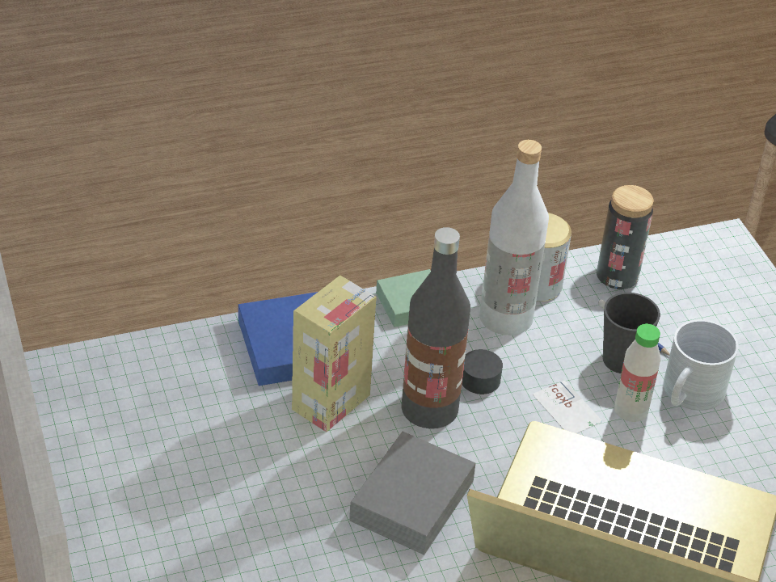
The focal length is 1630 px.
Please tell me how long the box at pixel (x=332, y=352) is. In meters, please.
I make the box at pixel (x=332, y=352) about 0.20 metres.
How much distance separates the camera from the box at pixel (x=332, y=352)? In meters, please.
The camera is 2.02 metres from the box at pixel (x=332, y=352).
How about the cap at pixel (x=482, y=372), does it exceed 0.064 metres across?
no
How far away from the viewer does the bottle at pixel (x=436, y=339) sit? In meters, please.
Roughly 2.01 metres.
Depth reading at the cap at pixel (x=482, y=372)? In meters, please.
Approximately 2.16 metres.
